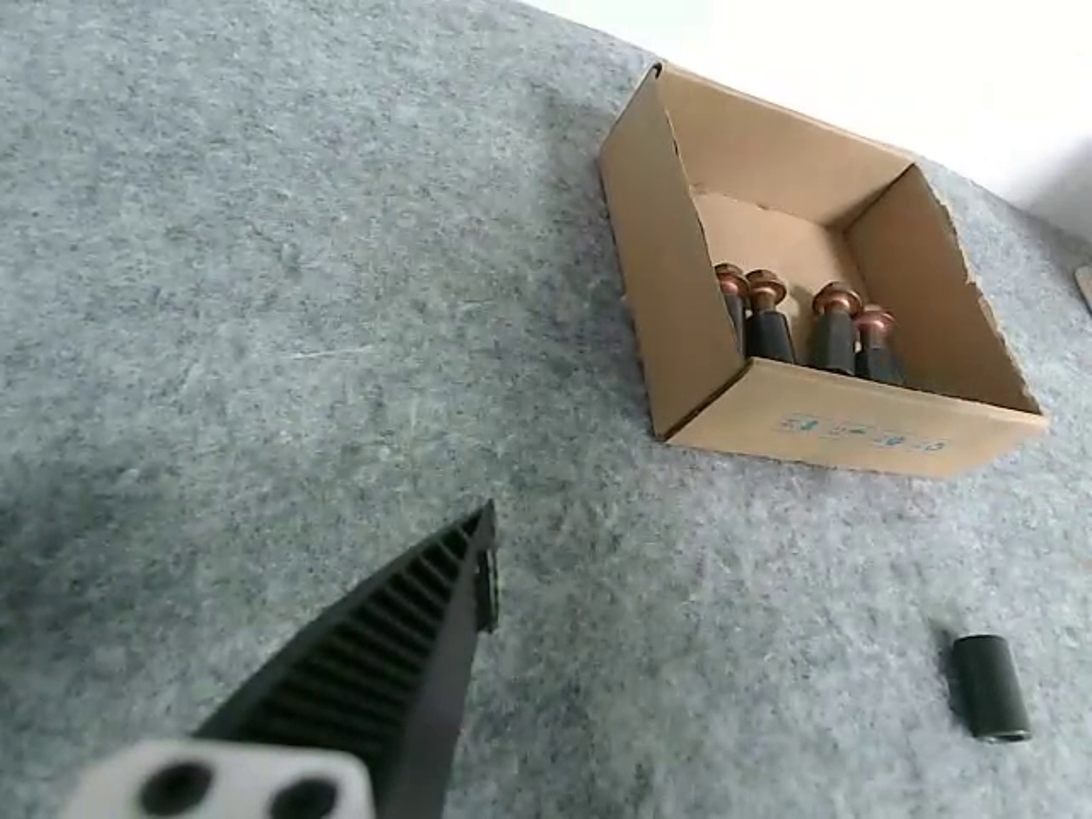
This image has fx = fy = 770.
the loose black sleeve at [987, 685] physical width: 2 cm
